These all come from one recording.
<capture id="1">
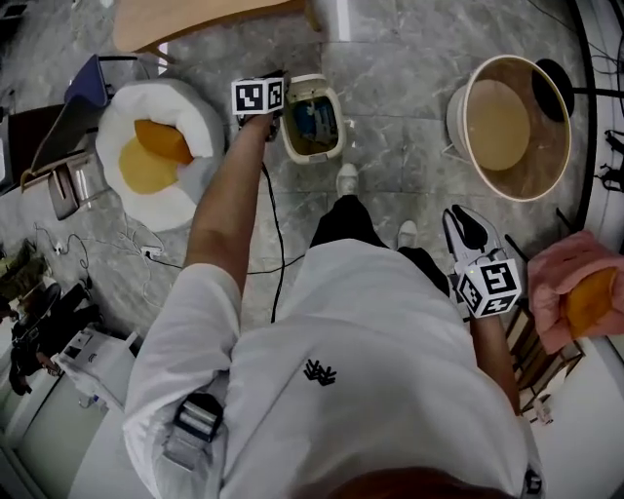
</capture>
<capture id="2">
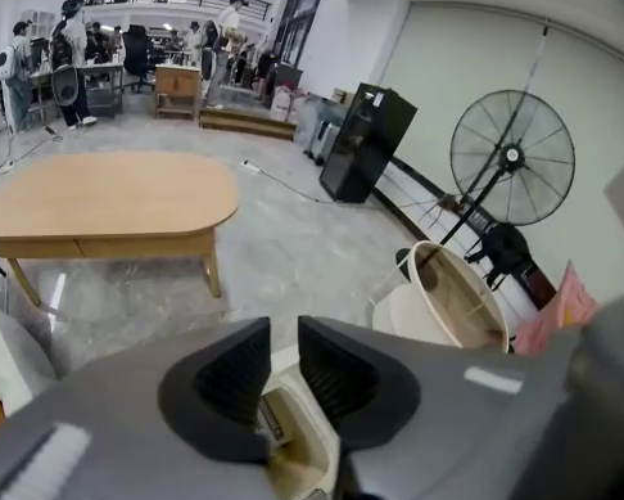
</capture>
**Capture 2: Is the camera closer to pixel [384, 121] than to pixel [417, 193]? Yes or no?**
yes

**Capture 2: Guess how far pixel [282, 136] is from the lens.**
around 2.65 m

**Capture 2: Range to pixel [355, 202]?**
around 1.93 m

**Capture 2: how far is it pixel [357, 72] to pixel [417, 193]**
around 1.95 m

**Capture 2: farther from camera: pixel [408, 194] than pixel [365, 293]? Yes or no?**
yes

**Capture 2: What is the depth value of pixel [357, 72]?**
around 2.10 m

